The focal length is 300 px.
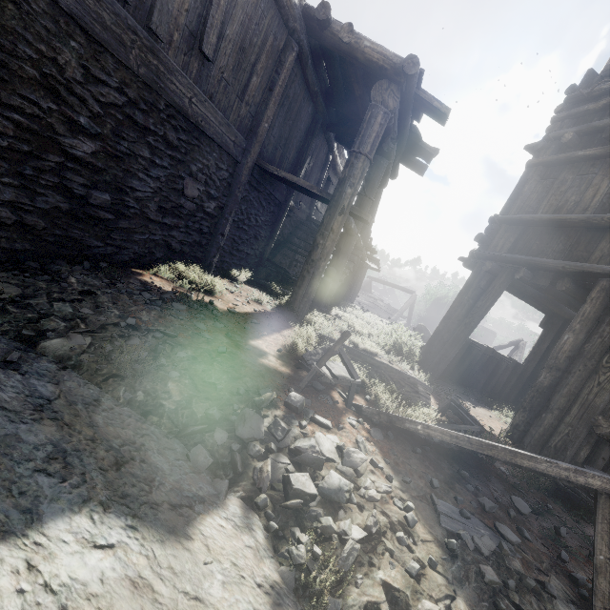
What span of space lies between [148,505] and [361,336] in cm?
590

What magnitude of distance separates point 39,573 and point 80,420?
0.89m

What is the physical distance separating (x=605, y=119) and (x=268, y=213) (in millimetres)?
6910

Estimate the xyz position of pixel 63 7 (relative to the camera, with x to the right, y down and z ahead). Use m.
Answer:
(-2.03, -2.50, 2.56)

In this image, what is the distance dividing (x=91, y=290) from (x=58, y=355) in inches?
44.6

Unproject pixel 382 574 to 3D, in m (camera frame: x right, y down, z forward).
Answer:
(0.44, 1.52, 1.72)

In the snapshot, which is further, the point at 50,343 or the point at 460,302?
the point at 460,302

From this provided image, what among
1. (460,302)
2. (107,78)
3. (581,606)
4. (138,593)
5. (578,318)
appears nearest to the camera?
(138,593)

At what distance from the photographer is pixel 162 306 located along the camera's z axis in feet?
11.8

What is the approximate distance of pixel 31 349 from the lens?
2.26 metres

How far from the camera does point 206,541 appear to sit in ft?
4.91

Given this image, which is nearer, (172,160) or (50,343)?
(50,343)

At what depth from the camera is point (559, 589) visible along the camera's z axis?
6.69 ft

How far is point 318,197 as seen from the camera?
611 cm

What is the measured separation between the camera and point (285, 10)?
5.14 m

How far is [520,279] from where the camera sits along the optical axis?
5781 mm

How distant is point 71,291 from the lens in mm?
3041

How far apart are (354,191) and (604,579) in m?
5.43

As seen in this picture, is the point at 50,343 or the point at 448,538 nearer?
the point at 448,538

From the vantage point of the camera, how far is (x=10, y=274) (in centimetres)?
290

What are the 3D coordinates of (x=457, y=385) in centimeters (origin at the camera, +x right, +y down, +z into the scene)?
(373, 197, 745)

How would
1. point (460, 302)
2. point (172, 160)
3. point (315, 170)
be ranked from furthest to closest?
point (315, 170) > point (460, 302) > point (172, 160)

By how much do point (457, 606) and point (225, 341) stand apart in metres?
2.77
